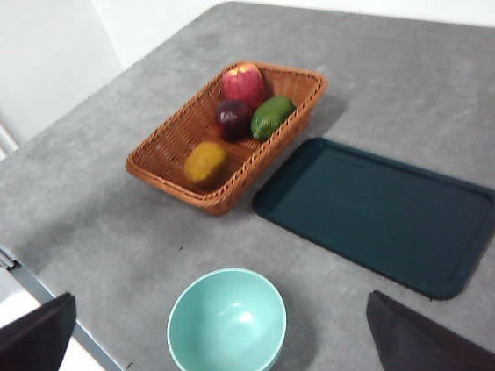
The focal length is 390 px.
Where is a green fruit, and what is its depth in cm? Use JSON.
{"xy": [273, 111], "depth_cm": 57.4}
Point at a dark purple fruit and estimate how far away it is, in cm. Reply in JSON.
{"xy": [233, 116], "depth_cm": 59.2}
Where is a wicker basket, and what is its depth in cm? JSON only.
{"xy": [158, 158], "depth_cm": 62.0}
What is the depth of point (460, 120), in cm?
55.3
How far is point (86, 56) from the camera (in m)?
1.456
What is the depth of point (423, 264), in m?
0.429
